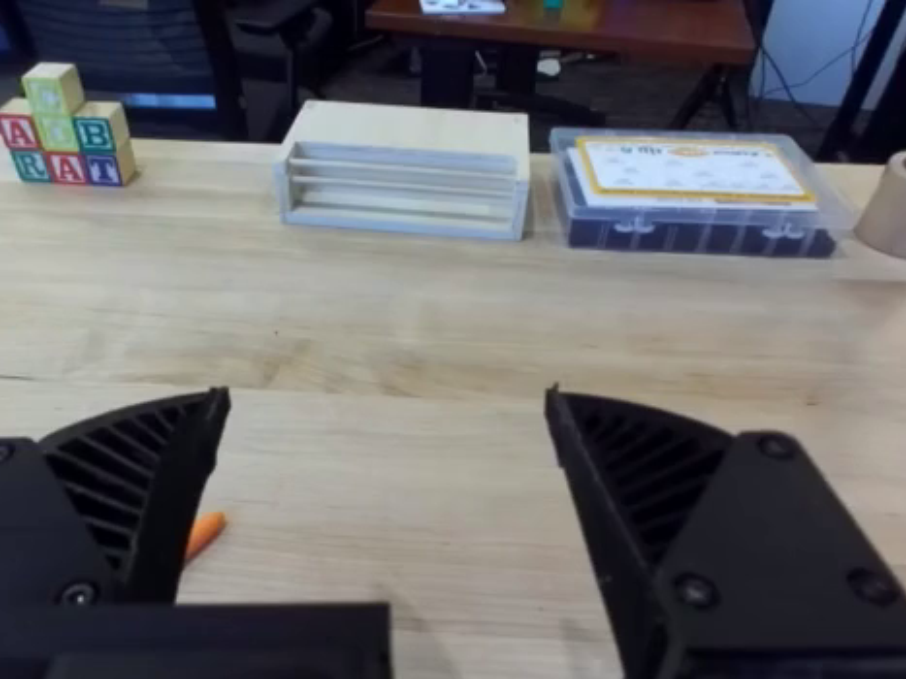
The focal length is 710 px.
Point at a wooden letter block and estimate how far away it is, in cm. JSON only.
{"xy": [51, 80], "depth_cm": 52.8}
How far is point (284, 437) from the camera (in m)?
0.379
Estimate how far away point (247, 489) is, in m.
0.352
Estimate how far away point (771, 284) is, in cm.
49.0
